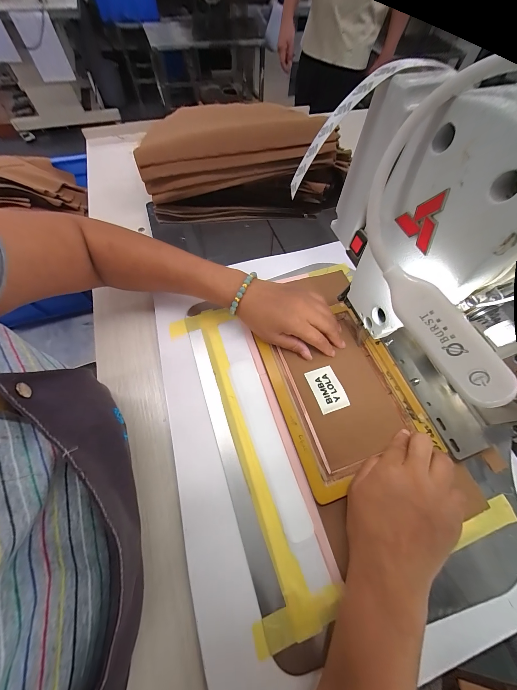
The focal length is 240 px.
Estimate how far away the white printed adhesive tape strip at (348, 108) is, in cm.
18.9
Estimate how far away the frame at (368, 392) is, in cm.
31.4
